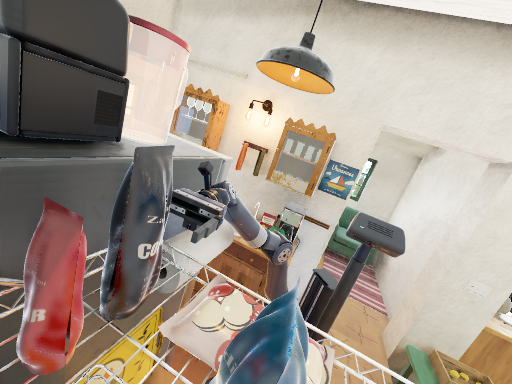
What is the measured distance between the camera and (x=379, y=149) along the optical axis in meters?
4.26

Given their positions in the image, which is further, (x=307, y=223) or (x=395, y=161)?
(x=395, y=161)

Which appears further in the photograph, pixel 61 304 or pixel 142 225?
pixel 142 225

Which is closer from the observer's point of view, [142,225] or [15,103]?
[142,225]

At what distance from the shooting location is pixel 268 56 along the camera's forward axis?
110.9cm

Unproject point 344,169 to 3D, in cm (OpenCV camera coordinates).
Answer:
(83.0, -21.1, 209.4)

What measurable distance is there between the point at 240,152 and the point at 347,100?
3.604 feet

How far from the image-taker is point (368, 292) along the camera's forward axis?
3.28 meters

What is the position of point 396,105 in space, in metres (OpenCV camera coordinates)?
(1.184, -0.729, 1.881)

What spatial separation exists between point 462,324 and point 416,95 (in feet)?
6.62

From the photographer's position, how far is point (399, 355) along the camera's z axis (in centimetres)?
218.3

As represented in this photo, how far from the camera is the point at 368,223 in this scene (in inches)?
29.45

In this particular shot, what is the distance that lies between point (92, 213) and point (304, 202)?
2045 millimetres

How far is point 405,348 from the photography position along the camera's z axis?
7.065ft

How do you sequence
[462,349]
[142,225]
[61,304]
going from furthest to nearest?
[462,349] → [142,225] → [61,304]

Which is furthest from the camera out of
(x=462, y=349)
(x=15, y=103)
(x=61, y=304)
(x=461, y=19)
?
(x=462, y=349)

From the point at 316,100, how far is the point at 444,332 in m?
2.41

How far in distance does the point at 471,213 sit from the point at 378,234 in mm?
1915

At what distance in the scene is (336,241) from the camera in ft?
12.94

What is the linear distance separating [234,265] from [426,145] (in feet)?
12.06

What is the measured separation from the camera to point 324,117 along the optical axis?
2.09 meters

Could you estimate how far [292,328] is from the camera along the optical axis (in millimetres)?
140

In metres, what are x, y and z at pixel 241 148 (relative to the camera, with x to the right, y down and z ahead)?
(-0.148, -0.443, 2.276)
